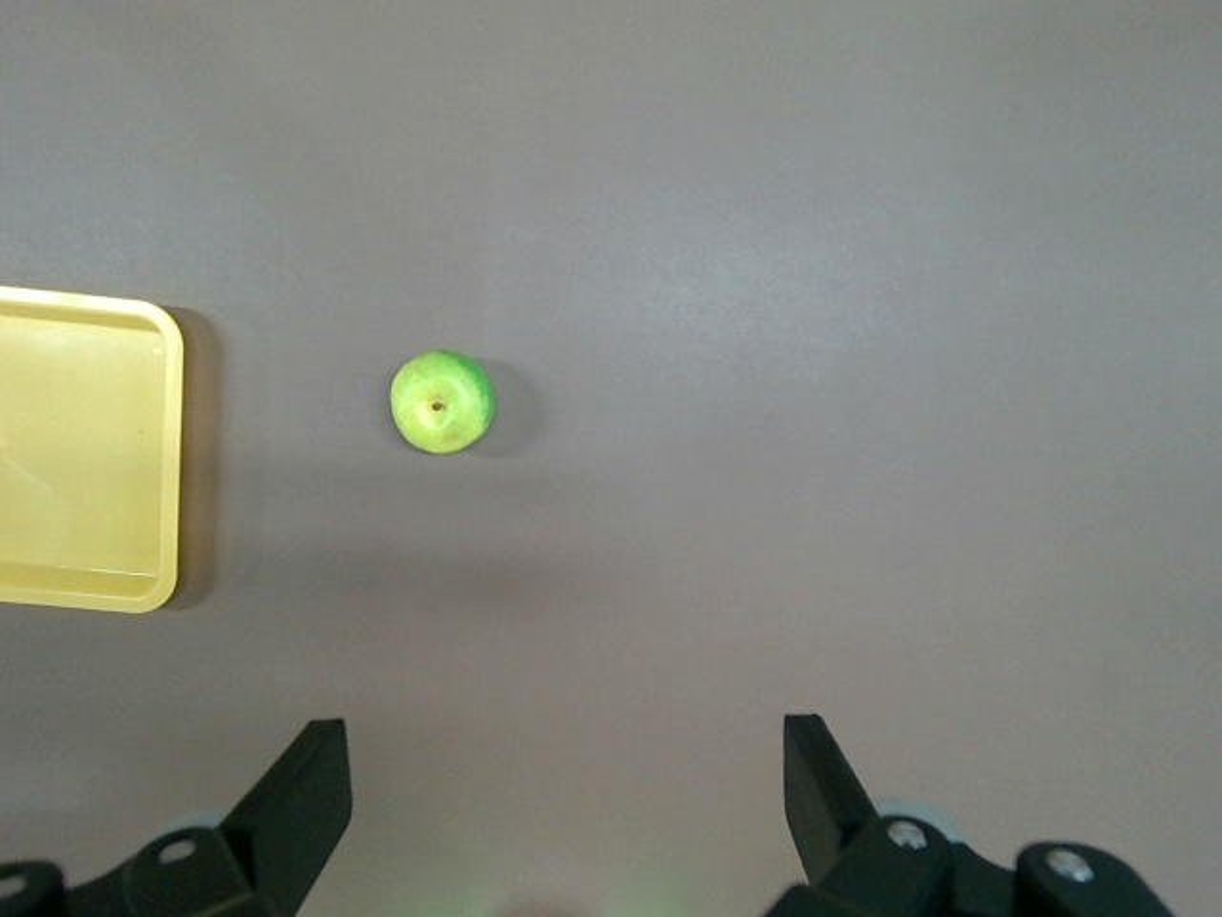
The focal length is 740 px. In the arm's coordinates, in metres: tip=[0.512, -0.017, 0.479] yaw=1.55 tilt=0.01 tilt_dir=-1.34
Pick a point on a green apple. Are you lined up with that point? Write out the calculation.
Green apple: at (443, 400)
Going straight down, the gripper lands at: (603, 464)
Gap right in the image ~ -0.120 m
Gap up in the image ~ 0.060 m
Image right, in the arm's axes = (cos(yaw), sin(yaw)) = (cos(1.55), sin(1.55)) = (0.021, 1.000)
Image up, in the arm's axes = (-sin(yaw), cos(yaw)) = (-1.000, 0.021)
Move = gap right * image right + gap up * image up = -0.120 * (0.021, 1.000) + 0.060 * (-1.000, 0.021) = (-0.063, -0.119) m
Target = tip + move = (0.512, -0.017) + (-0.063, -0.119) = (0.449, -0.136) m
Distance to move = sqrt((-0.063)**2 + (-0.119)**2) = 0.135 m
Lined up (within 0.02 m)? 0.135 >= 0.02, so no
